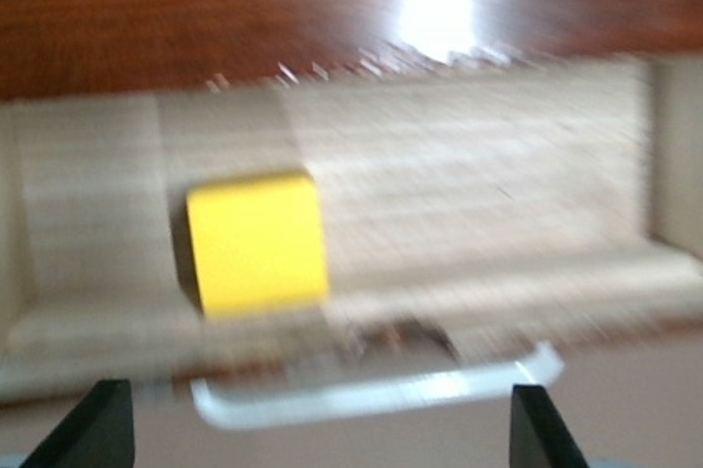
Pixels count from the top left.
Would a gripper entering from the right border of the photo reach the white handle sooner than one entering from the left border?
no
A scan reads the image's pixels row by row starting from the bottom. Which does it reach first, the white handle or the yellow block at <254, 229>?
the white handle
